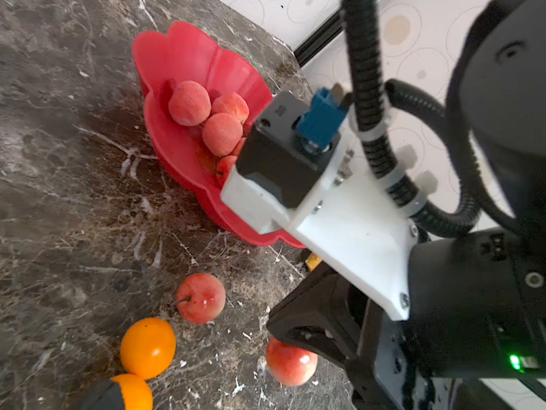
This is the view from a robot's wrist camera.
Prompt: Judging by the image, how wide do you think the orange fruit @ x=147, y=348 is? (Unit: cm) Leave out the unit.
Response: 3.2

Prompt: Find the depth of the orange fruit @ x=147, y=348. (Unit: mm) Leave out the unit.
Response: 204

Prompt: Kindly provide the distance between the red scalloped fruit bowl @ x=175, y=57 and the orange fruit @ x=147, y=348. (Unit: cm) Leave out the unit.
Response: 26.7

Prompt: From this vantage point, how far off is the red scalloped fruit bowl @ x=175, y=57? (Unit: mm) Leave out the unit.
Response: 349

